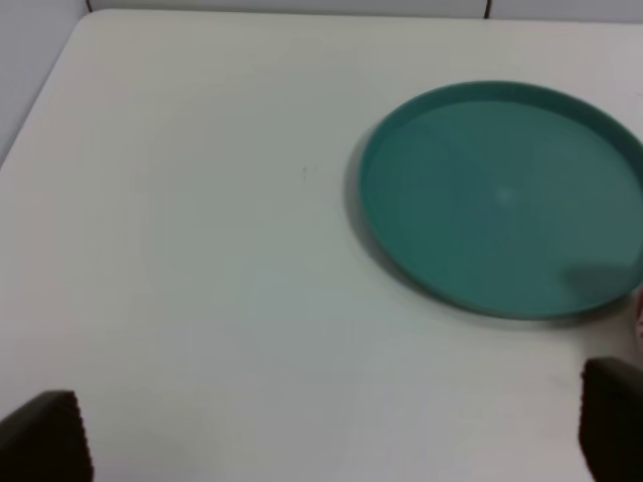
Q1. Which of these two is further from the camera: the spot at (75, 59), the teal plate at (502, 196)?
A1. The spot at (75, 59).

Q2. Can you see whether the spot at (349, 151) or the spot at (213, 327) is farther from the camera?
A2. The spot at (349, 151).

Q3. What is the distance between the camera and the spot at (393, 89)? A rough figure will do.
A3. 550mm.

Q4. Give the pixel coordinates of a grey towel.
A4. I'd need a view that shows the grey towel, and this one doesn't.

